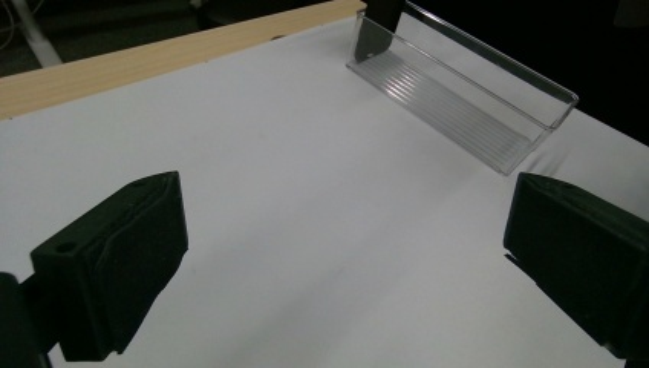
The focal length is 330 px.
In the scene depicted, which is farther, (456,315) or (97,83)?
(97,83)

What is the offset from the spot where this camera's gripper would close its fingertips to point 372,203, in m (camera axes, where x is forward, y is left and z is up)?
(0.204, -0.036, -0.016)

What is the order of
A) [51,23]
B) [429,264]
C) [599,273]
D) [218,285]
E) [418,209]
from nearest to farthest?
[599,273], [218,285], [429,264], [418,209], [51,23]

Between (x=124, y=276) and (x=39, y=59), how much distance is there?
1.67m

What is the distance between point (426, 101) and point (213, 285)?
30.9 cm

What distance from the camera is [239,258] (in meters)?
0.26

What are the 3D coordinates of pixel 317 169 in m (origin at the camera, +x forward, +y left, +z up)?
(0.330, 0.007, 0.015)

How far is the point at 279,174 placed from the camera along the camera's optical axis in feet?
1.04

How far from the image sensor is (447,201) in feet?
1.10

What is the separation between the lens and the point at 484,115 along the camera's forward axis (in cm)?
35.5

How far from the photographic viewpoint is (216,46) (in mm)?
471

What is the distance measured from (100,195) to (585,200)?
0.31 m

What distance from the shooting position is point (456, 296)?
0.886 ft

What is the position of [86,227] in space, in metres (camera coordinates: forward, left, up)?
(0.062, 0.045, -0.008)

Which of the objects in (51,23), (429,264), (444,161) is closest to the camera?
(429,264)

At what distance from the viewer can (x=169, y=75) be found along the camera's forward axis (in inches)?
14.95

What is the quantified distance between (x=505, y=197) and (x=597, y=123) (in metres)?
0.26

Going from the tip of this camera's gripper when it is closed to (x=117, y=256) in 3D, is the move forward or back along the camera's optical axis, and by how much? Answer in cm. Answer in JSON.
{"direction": "back", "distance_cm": 4.9}

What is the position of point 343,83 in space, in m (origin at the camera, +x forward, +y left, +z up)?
(0.431, -0.025, 0.130)

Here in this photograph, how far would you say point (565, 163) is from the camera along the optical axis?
1.339 feet

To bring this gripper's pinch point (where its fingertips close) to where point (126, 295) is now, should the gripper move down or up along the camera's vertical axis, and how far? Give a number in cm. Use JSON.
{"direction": "down", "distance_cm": 2.0}

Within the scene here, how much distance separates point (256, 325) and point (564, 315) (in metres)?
0.25

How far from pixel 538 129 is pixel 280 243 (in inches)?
10.67

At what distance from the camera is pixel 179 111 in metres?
0.35

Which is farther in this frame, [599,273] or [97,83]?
[97,83]

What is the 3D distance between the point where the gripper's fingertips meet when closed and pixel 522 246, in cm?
5.1

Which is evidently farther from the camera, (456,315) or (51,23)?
(51,23)
